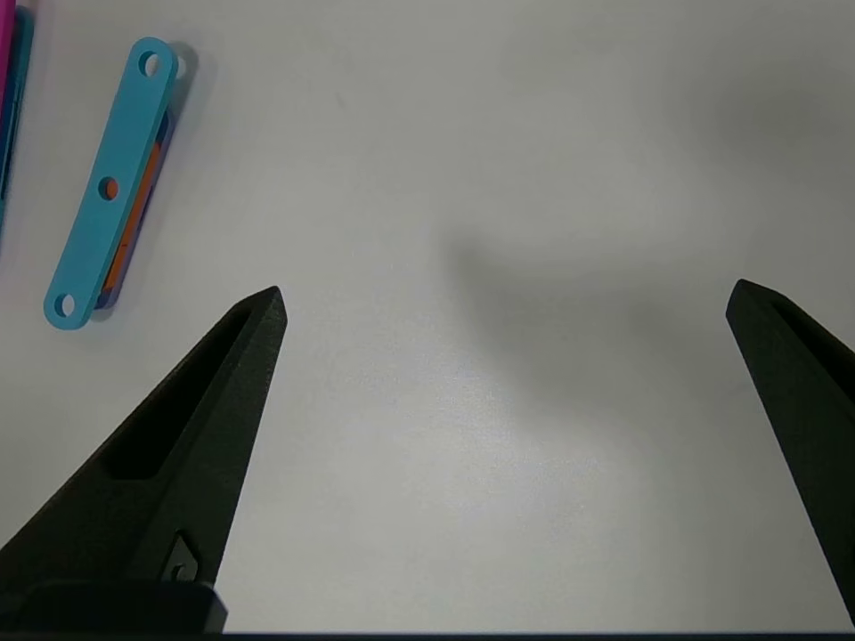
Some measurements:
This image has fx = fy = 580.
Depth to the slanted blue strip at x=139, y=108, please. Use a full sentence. The range from the camera to the slanted blue strip at x=139, y=108 is 219 millimeters.
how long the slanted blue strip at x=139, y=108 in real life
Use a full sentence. The maximum extent of the slanted blue strip at x=139, y=108 is roughly 117 millimeters.
